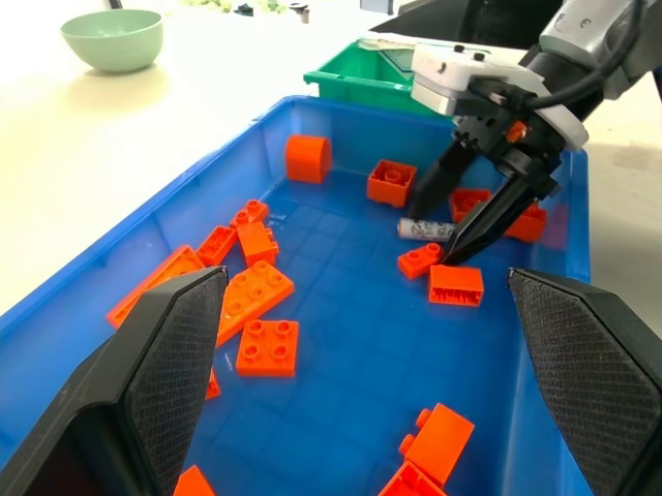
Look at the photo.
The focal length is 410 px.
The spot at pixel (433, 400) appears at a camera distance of 8.0 inches.
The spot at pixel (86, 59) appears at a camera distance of 20.0 inches.
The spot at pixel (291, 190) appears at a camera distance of 13.0 inches.
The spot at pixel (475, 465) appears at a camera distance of 7.1 inches.
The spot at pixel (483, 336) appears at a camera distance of 9.0 inches.
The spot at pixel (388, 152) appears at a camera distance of 12.9 inches.
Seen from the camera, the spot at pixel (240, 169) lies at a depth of 11.4 inches.
